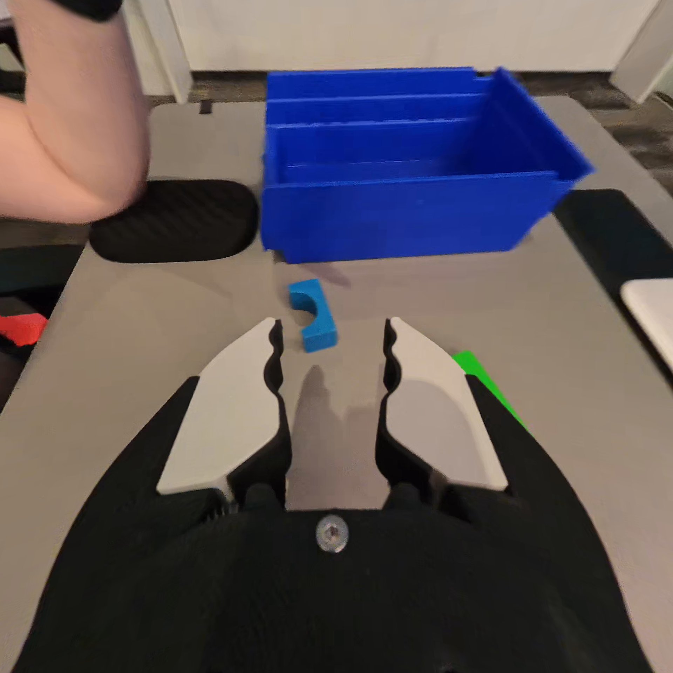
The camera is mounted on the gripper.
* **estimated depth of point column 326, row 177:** 394 millimeters
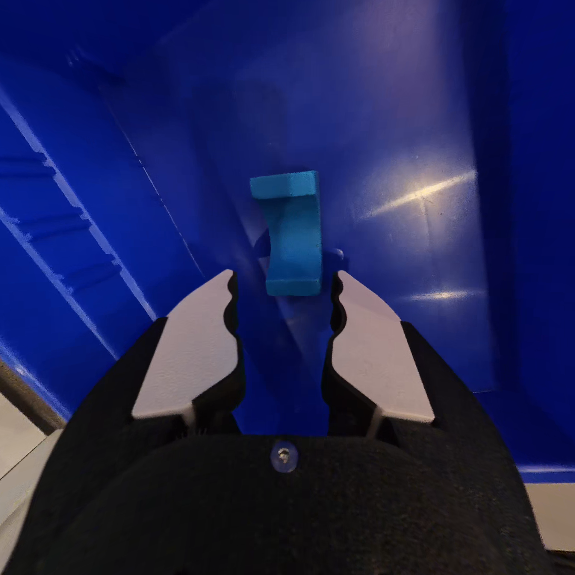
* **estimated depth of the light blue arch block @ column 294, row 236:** 137 millimeters
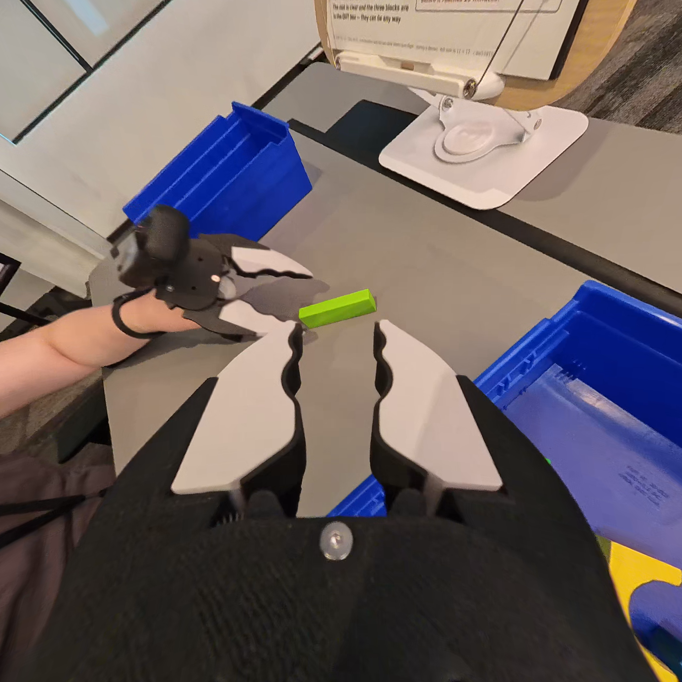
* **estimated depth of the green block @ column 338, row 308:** 336 millimeters
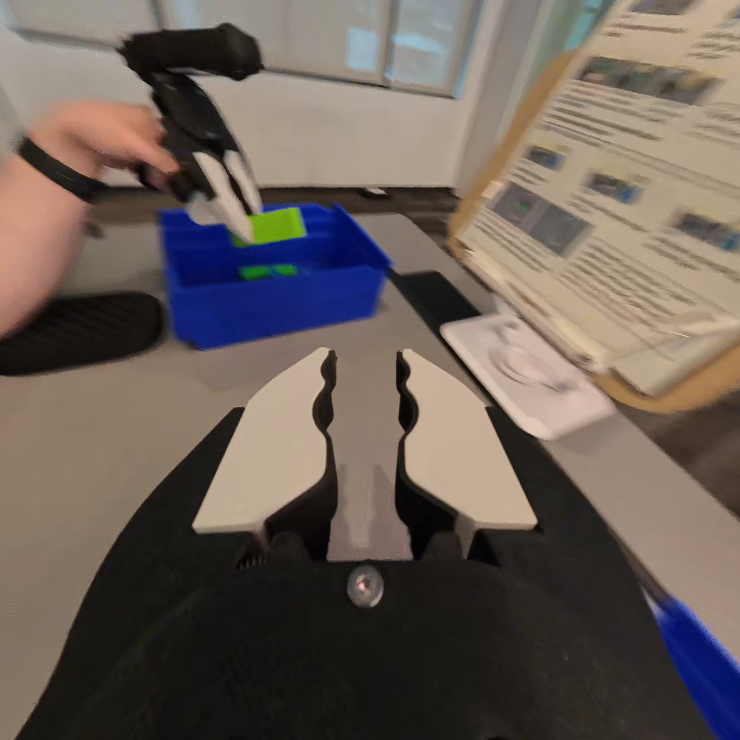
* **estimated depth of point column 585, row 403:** 442 millimeters
